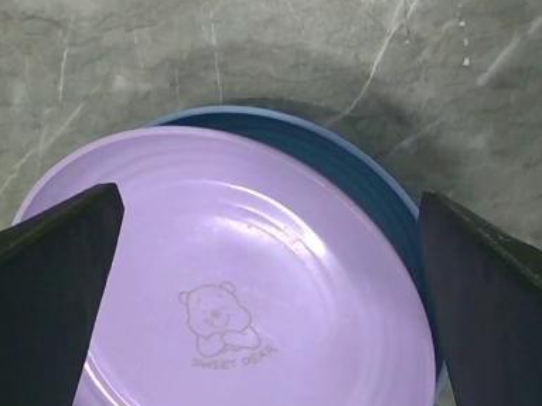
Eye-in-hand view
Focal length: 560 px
Q: How far should you strafe to line up with the blue plate located at (297, 137)?
A: 0.8 cm to the right.
Q: Moving forward 9 cm along where it's aimed, does the hand stay short of the blue plate located at (297, 137)?
A: No.
Q: What's the fingertip-to-target distance if the target is the lavender plate located at (262, 335)?
A: 13.0 cm.
